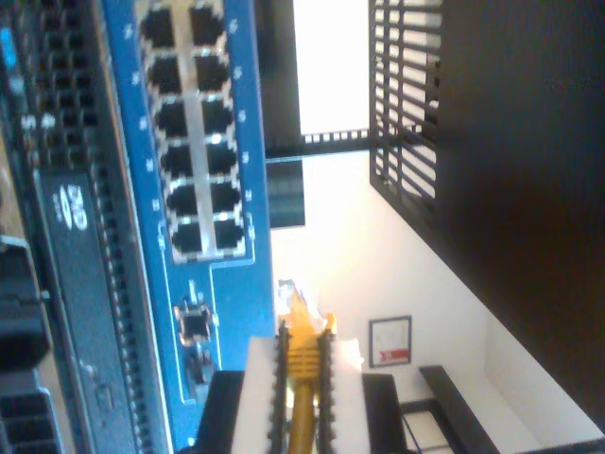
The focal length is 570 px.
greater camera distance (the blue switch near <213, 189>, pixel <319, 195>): pixel <319, 195>
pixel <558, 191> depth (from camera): 0.290 m
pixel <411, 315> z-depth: 4.451 m
